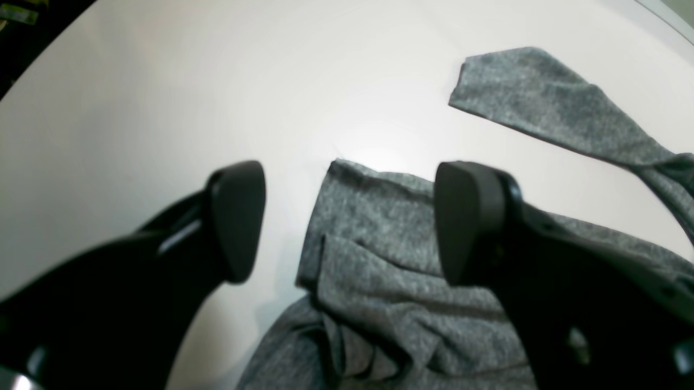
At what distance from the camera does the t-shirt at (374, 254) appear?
7.8 inches.
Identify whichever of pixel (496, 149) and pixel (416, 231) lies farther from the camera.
Pixel (496, 149).
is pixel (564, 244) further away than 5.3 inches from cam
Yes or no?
No.
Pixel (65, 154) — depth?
8.2 inches.
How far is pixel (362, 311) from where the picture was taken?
7.1 inches.
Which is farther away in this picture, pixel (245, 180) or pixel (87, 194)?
Pixel (87, 194).
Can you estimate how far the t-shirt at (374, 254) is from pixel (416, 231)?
1.4 inches.
